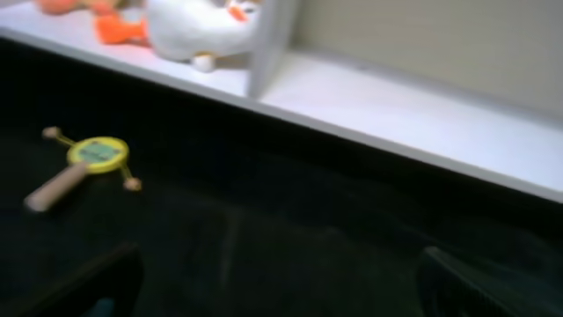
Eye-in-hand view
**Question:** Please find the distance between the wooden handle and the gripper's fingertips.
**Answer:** 247 mm away.

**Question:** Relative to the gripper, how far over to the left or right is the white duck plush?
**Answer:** Just about 86 mm to the left.

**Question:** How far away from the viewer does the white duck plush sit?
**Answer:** I'd estimate 279 mm.

